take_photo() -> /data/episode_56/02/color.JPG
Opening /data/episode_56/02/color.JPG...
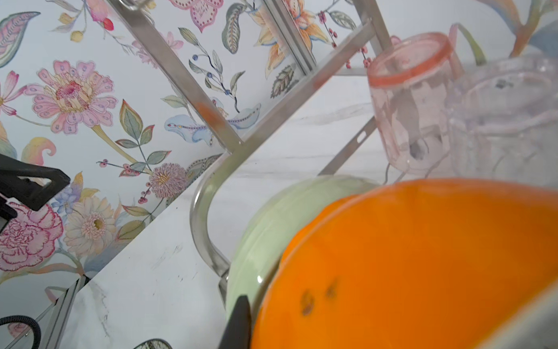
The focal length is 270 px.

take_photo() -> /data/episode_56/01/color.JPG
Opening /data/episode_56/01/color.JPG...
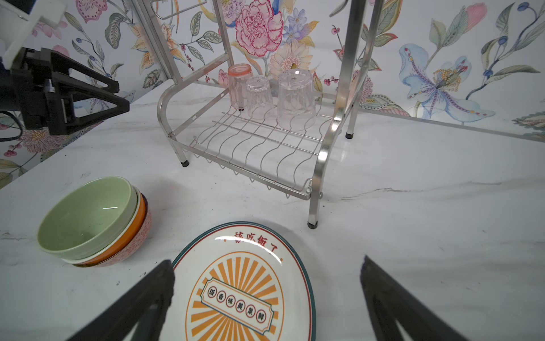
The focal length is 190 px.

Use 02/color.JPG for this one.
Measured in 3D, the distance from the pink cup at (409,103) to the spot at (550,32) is 0.24 meters.
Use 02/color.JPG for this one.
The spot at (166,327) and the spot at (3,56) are 0.55 meters apart.
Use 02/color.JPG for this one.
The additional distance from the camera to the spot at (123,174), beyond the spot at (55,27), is 0.13 meters.
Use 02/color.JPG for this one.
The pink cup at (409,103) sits 0.20 meters from the camera.
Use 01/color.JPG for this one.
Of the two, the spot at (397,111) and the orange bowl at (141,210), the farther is the spot at (397,111).
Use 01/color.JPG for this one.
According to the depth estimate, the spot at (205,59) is 0.70 meters from the camera.
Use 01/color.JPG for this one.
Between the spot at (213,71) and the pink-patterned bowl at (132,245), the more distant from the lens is the spot at (213,71).
